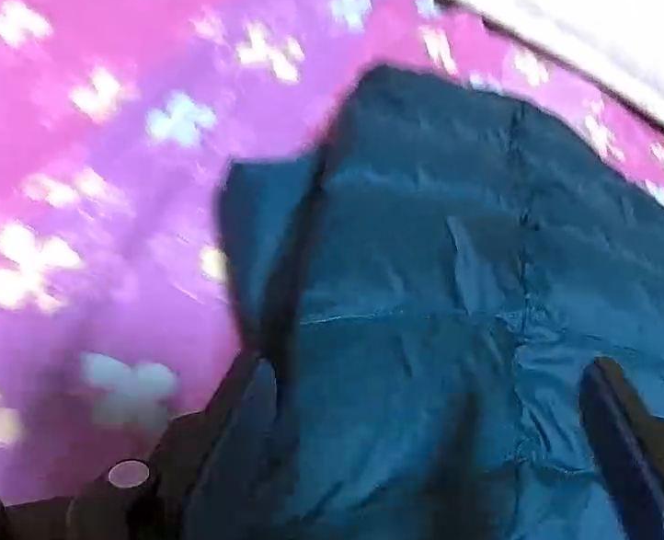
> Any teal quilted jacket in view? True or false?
True
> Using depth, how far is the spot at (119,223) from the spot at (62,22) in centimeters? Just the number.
14.8
